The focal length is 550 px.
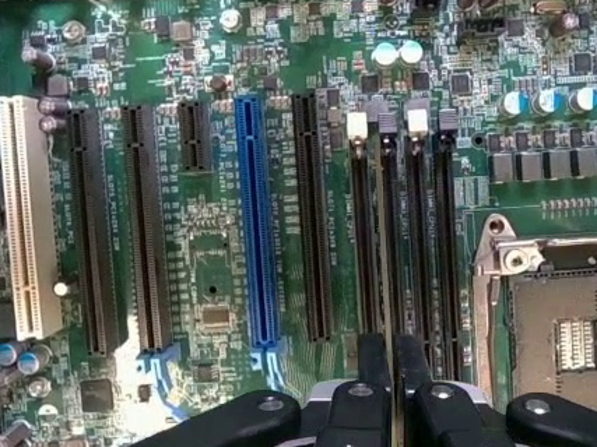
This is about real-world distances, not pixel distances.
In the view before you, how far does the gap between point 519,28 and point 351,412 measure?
0.521ft

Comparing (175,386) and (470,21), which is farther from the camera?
(175,386)

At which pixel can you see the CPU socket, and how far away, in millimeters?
(579, 331), 202 millimeters

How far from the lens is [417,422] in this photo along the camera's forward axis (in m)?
0.109

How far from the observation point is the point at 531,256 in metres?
0.199

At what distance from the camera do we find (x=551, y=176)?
19.3 centimetres

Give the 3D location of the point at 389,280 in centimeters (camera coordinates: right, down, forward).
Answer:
(3.4, 2.1, 20.3)

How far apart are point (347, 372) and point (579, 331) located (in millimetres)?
90

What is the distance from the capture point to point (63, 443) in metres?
0.223

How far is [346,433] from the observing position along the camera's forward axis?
0.308ft

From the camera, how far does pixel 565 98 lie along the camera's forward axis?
19.6cm

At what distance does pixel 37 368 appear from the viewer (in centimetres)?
21.3

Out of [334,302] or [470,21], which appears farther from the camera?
[334,302]

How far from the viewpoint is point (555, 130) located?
197 millimetres

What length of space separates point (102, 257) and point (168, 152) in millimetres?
46

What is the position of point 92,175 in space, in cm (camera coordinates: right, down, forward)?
(-7.5, -1.8, 20.8)

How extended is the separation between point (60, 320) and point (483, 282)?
15.9 centimetres

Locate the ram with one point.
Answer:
[392, 349]
